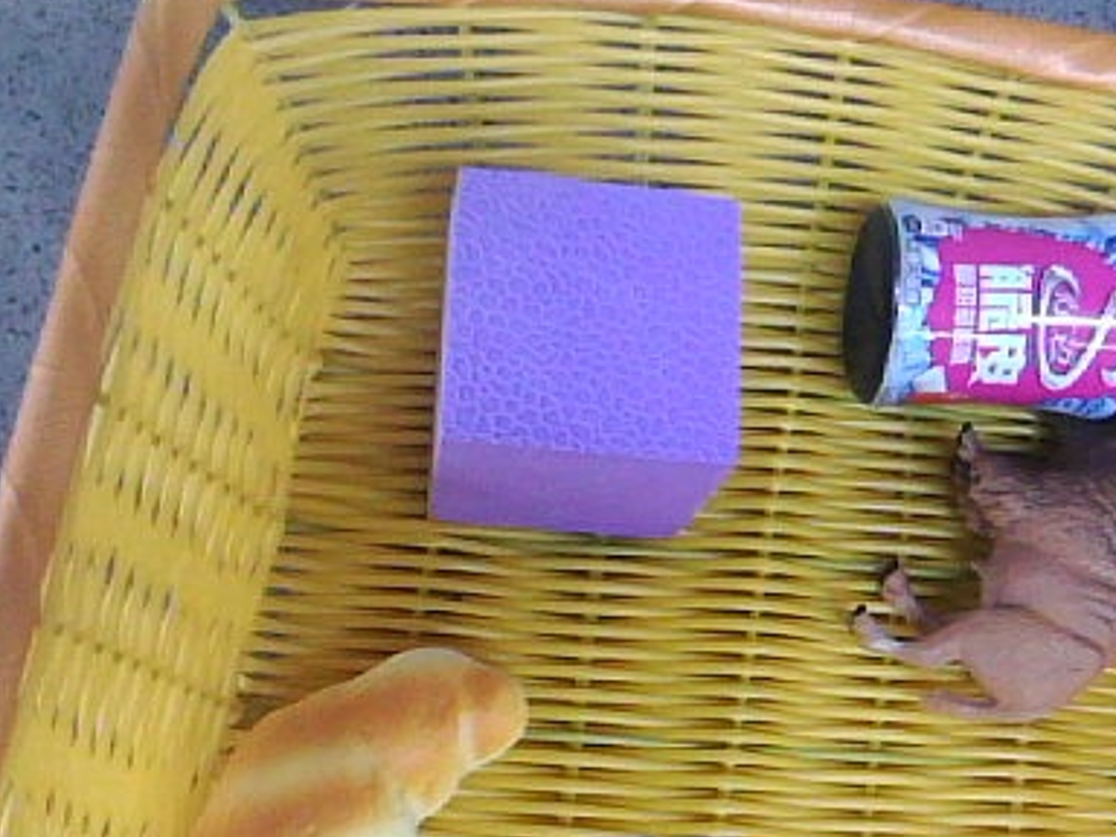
Sweeping the tan toy animal near x=1088, y=571 away from the purple cube near x=591, y=367 means moving it which way in the image, right or left?
=> right
To wedge a folded napkin into the gap between the tan toy animal near x=1088, y=571 and the purple cube near x=591, y=367, which side of the purple cube near x=591, y=367 should it go against, from the camera's view: right or left?
=> right
If the screen darkens row by row starting at the bottom, which of the tan toy animal near x=1088, y=571 or the purple cube near x=591, y=367 goes dark first?
=> the tan toy animal
If the screen darkens row by row starting at the top, which of the tan toy animal near x=1088, y=571 or the purple cube near x=591, y=367 goes dark first?
=> the purple cube
